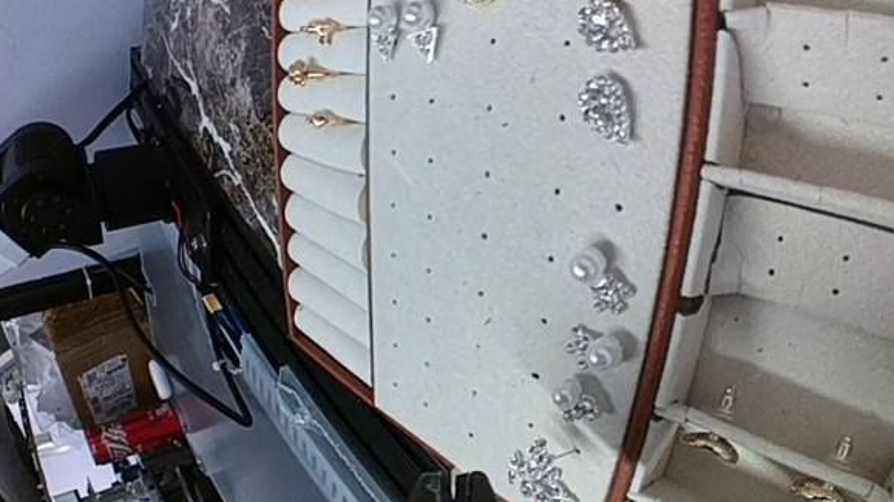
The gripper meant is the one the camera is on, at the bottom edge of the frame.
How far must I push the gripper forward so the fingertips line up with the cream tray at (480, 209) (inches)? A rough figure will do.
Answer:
It's 2 in.
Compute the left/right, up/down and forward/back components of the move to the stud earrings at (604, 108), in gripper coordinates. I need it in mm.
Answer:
Go 26 mm right, 68 mm up and 25 mm forward.
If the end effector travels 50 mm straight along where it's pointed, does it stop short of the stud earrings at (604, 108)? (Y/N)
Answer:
N.
